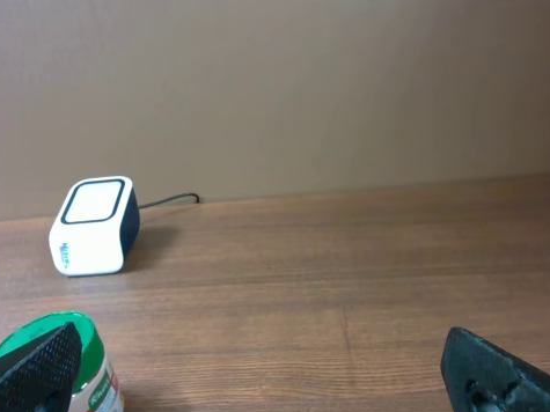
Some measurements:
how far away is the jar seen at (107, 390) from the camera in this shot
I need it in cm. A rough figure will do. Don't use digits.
Twenty-six centimetres.
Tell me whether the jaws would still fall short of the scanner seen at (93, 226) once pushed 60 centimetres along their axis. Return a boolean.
False
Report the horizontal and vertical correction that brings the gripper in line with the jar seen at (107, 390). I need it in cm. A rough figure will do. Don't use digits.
Eleven centimetres to the left / fifteen centimetres down.
